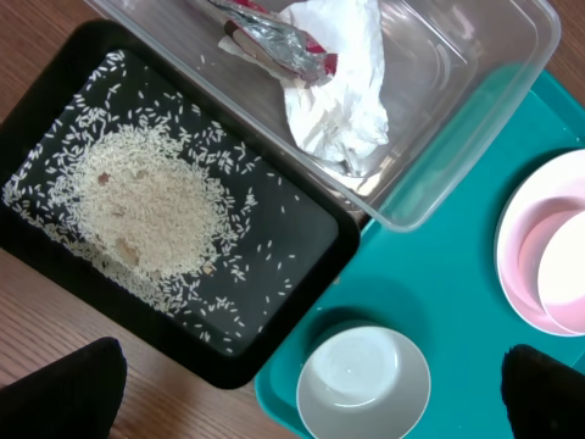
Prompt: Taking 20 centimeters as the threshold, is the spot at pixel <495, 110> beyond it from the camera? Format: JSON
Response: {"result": true}

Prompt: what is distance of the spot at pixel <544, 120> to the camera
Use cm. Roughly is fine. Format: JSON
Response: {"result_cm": 37}

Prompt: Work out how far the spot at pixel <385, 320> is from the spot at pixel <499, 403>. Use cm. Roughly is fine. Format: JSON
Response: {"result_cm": 16}

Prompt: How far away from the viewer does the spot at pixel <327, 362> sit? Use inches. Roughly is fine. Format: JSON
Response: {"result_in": 15}

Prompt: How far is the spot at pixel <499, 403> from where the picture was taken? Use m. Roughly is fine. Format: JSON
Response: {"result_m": 0.41}

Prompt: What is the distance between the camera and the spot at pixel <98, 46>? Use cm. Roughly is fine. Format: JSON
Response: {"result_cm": 33}

